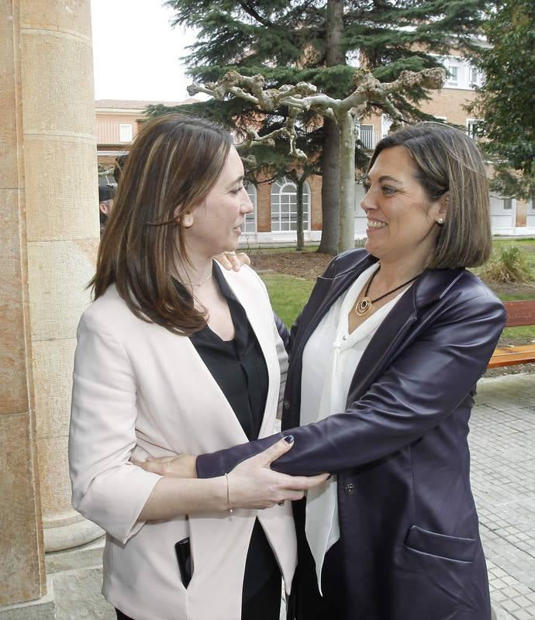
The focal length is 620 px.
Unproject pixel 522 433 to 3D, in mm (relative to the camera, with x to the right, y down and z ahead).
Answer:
(2382, 1157, 5828)

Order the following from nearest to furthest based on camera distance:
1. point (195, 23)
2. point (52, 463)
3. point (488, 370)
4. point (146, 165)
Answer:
point (146, 165), point (52, 463), point (488, 370), point (195, 23)

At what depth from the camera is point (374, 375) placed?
1700 mm

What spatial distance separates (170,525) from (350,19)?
21.6 m

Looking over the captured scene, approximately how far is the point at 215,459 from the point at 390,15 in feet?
66.9

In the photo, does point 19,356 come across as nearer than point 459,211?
No

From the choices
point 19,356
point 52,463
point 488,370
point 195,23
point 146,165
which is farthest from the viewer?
point 195,23

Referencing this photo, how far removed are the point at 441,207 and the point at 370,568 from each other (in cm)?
105

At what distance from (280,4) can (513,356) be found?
52.4ft

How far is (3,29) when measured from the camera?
2.22 m

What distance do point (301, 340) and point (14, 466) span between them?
130cm

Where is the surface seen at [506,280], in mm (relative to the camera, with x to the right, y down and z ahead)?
(5286, -660, 13773)

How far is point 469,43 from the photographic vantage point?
19.5 metres

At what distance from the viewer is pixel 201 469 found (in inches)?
58.6

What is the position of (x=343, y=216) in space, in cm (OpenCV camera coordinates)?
(128, -157, 1048)

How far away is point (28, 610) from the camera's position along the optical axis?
2.57 m

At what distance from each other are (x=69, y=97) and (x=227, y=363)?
2095mm

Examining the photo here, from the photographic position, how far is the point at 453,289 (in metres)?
1.70

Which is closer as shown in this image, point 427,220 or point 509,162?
point 427,220

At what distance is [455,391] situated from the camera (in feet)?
5.30

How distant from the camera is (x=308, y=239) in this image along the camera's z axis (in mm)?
34625

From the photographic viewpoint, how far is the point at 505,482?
479 cm

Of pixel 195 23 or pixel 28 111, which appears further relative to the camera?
pixel 195 23
